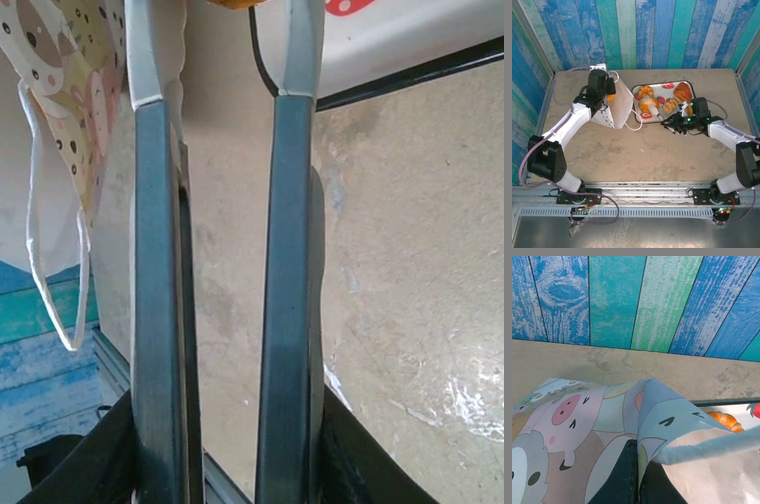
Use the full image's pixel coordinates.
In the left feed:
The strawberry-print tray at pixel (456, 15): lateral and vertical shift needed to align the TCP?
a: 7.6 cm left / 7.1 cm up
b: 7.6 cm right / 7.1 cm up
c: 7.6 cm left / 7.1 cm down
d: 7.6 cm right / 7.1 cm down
b
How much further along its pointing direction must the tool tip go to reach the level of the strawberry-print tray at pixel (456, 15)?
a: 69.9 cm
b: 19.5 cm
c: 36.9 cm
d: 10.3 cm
d
